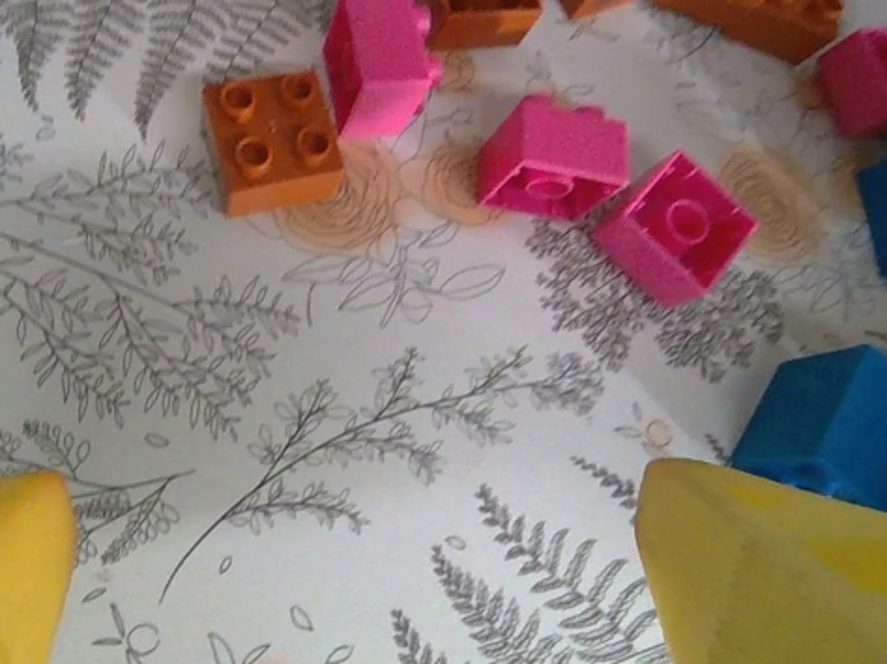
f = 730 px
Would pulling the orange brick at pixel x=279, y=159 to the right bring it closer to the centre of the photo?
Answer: Yes.
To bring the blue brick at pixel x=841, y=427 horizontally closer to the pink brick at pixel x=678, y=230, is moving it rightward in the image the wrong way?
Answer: Yes.
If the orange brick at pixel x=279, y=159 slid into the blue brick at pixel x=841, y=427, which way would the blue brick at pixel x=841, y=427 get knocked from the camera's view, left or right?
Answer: Right.
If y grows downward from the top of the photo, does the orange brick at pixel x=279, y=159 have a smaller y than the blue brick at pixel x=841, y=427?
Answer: Yes.
